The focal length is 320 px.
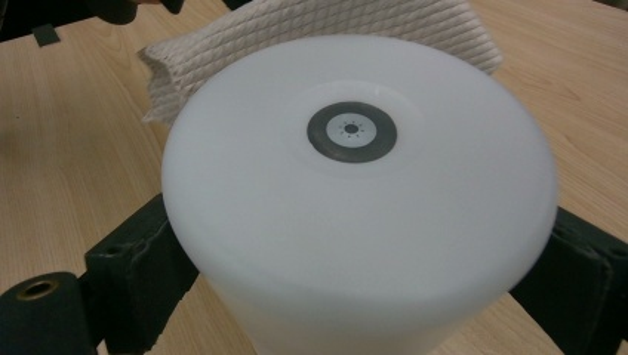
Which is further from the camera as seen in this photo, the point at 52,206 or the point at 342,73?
the point at 52,206

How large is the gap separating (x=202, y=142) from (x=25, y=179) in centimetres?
24.0

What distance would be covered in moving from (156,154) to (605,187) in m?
0.303

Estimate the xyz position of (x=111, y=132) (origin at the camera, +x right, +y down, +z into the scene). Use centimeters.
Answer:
(-15.8, -3.5, 25.0)

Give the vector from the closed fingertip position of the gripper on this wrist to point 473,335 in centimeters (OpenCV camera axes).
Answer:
(6.7, 6.9, 4.0)

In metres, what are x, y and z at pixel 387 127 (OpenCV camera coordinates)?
(0.014, -0.010, 0.063)

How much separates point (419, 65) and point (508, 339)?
0.144m

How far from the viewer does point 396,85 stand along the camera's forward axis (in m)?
0.071

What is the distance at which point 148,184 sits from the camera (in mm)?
216

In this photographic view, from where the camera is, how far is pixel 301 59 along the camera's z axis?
0.078m

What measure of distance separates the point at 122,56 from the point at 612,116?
432mm

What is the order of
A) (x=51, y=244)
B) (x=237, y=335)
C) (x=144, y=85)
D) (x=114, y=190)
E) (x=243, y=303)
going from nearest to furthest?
1. (x=243, y=303)
2. (x=237, y=335)
3. (x=51, y=244)
4. (x=114, y=190)
5. (x=144, y=85)

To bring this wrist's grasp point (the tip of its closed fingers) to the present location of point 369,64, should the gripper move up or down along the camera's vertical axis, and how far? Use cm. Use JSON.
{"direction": "up", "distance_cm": 3.4}

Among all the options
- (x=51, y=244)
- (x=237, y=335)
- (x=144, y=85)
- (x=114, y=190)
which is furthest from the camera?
(x=144, y=85)

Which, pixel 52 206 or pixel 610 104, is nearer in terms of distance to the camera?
pixel 52 206

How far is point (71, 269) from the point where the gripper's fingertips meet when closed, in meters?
0.165

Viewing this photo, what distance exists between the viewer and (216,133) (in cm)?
6.3

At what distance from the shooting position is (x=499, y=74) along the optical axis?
11.13 inches

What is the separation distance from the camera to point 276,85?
0.239 ft

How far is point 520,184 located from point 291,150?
4.0 centimetres

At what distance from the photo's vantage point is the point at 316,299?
0.143ft

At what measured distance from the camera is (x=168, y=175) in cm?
6.0

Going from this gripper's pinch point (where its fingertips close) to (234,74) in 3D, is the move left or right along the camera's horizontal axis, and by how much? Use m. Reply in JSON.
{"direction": "left", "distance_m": 0.027}

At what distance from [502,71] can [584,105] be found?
6.7 cm

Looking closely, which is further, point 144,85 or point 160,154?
point 144,85

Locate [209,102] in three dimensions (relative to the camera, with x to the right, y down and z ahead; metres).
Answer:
(-0.023, -0.016, 0.070)

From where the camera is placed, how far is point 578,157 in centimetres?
21.9
